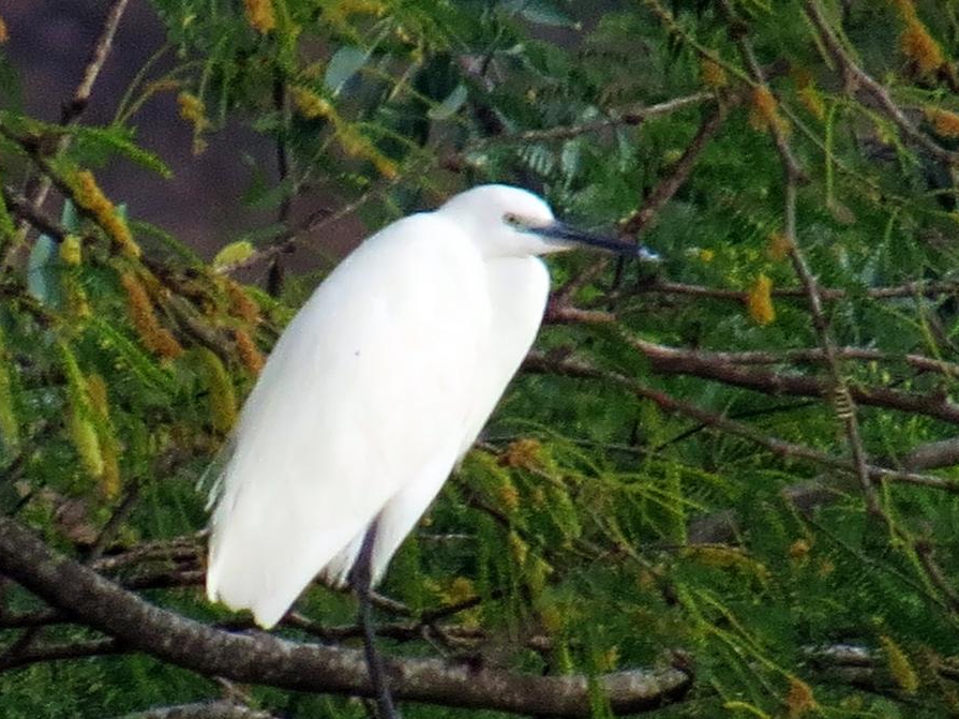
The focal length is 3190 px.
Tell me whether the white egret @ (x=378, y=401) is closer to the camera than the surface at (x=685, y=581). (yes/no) No
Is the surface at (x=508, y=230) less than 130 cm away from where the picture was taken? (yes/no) No
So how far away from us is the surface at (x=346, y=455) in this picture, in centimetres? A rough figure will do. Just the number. 248
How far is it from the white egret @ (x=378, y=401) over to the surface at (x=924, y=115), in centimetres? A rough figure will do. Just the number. 56
